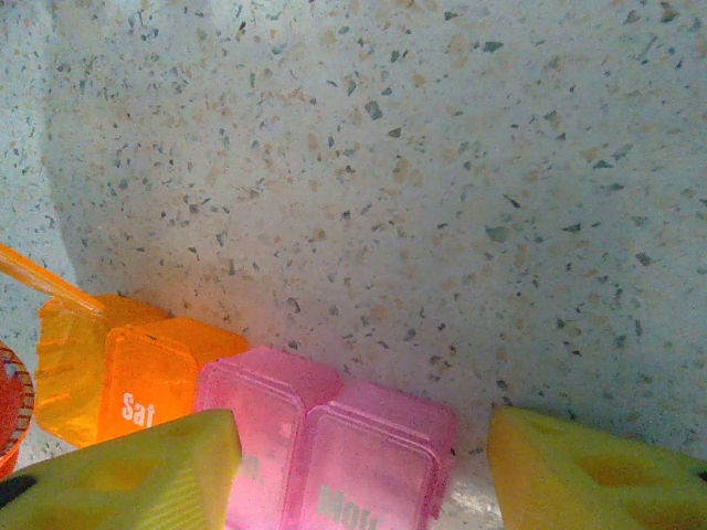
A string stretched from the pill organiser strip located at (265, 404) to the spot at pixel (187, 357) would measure two centimetres.
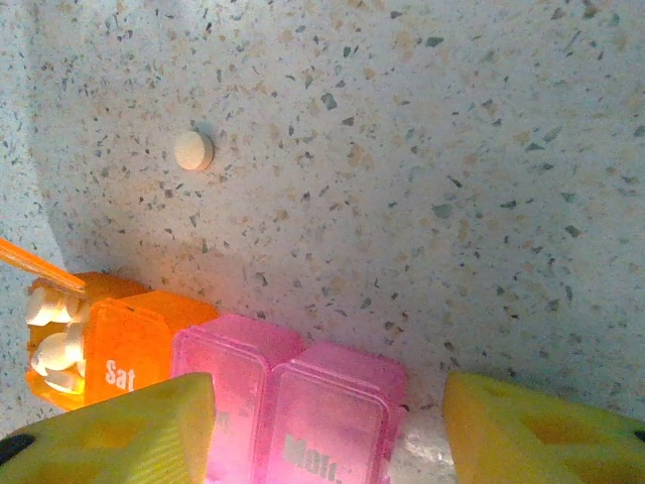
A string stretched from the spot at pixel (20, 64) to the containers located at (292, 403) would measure sixteen centimetres.
